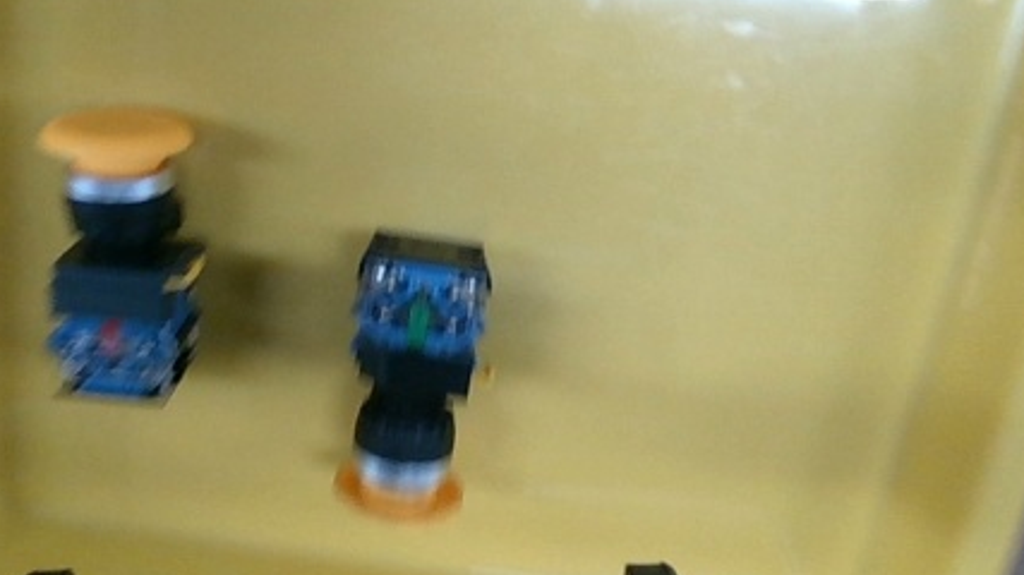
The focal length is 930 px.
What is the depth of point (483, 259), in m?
0.263
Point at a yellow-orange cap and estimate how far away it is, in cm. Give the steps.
Location: (106, 140)
Endpoints: (42, 147), (193, 137)
Apparent span = √((193 − 42)² + (147 − 137)²) = 151 px
Actual span ≈ 3.8 cm
Distance = focal length × actual span ÷ apparent span = 930 × 3.8 ÷ 151 = 23.4 cm
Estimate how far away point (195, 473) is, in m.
0.300
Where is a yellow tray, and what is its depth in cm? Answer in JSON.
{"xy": [782, 75], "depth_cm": 25.2}
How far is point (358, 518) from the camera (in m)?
0.301
